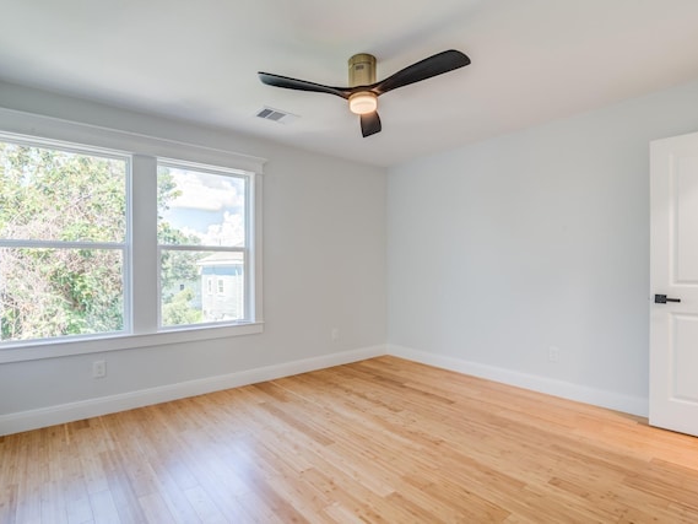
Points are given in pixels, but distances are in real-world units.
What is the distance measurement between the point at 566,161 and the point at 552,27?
164 centimetres

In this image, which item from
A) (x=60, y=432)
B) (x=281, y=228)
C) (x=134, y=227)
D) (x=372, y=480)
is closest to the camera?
(x=372, y=480)

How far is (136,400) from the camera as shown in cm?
312

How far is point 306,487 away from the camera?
80.5 inches

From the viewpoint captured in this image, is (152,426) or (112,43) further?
(152,426)

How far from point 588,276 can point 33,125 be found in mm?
4618

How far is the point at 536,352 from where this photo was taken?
12.1 feet

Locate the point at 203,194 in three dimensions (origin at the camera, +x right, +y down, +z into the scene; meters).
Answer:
(-1.44, -0.66, 3.64)

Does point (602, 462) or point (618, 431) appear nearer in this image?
point (602, 462)

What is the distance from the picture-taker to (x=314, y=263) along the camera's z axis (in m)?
4.39

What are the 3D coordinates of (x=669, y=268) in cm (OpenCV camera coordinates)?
(231, 4, 283)

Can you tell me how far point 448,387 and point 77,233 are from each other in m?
3.57

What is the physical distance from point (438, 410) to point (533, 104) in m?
2.65

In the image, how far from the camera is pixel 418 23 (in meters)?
2.07

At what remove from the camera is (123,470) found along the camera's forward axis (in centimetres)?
217

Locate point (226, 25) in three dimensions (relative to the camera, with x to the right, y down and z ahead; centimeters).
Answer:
(-68, -131, 205)

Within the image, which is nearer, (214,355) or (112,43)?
(112,43)

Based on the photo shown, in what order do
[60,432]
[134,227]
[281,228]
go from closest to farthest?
[60,432] < [134,227] < [281,228]

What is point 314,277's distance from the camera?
173 inches

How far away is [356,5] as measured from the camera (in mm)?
1910

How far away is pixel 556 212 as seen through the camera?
359cm

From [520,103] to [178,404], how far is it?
151 inches

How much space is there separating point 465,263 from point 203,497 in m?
3.35
